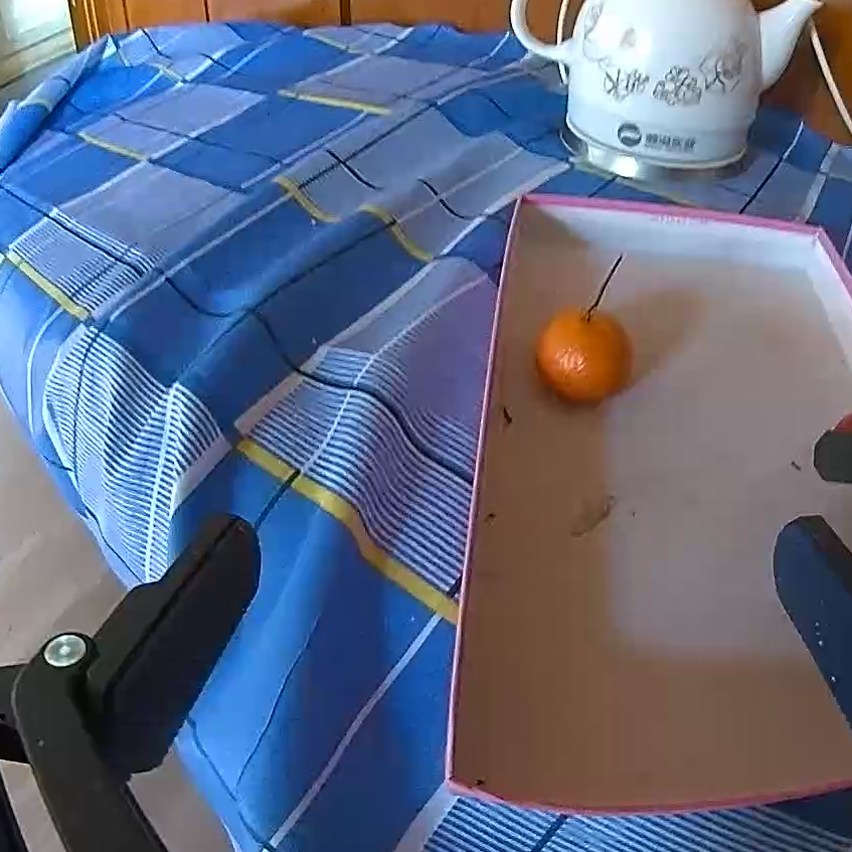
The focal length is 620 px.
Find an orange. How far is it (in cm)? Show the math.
Pixel: (583, 349)
Edge pixels: (535, 355), (631, 355)
Size in pixels = 631 - 535 = 96 px
Real size ≈ 4.1 cm
Distance = focal length × real size / size in pixels = 620 × 4.1 / 96 = 26.5 cm
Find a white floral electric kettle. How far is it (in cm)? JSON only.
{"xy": [668, 59], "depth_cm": 38.5}
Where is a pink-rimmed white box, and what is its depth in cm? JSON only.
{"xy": [629, 658], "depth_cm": 18.5}
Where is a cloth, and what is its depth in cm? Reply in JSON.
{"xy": [220, 259], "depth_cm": 33.4}
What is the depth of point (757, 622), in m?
0.19
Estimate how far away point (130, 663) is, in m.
0.06
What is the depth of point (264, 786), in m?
0.14
